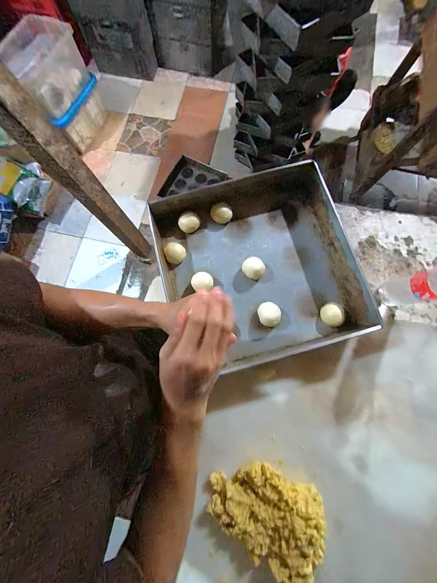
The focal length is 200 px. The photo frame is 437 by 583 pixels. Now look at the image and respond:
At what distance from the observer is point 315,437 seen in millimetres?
445

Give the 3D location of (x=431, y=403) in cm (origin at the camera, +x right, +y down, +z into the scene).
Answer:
(46.5, 24.4, 46.1)

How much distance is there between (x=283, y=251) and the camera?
52.4 cm

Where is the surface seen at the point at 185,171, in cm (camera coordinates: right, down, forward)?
(-27.5, -98.3, 165.7)

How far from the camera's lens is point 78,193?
0.799 meters

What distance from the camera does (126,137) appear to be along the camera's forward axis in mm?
1767

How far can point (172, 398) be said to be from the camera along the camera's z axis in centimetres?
25.1

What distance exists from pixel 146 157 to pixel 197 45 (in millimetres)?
1121

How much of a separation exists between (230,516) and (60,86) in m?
2.379

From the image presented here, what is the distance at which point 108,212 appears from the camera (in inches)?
37.02

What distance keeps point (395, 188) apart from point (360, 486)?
1926mm

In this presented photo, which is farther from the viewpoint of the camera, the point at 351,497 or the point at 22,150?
the point at 22,150

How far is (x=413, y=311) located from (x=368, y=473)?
37.3cm

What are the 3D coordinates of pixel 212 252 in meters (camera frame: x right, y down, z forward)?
(-0.016, -0.101, 0.527)

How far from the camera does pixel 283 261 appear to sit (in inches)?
20.54

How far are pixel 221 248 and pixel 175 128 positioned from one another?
1958 mm

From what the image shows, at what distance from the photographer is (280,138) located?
4.560 feet

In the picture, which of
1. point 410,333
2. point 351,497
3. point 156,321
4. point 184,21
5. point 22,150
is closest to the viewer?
point 156,321

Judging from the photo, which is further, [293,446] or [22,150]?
[22,150]

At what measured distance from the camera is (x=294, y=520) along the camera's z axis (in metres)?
0.374

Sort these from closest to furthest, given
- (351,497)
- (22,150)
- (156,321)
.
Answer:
1. (156,321)
2. (351,497)
3. (22,150)

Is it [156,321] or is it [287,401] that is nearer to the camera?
[156,321]

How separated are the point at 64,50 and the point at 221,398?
2517 millimetres
